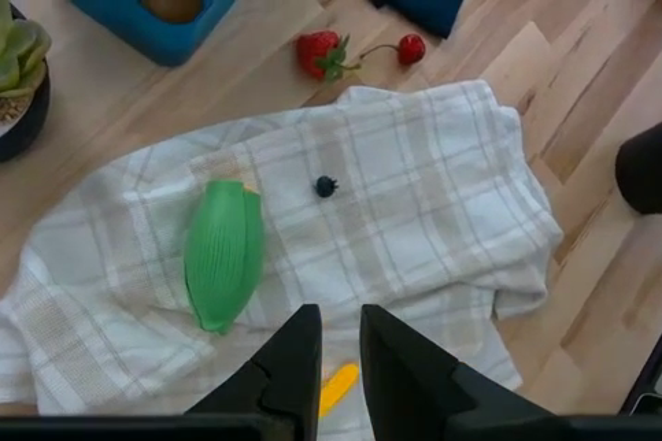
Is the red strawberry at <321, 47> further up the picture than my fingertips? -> Yes.
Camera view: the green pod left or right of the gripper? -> Left.
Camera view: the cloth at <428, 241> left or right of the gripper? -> Right.
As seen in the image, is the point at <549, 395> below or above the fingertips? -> Below.
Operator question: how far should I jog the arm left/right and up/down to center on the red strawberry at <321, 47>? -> Left 1 mm / up 85 mm.
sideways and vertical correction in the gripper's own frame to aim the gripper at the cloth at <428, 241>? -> Right 84 mm / down 57 mm.
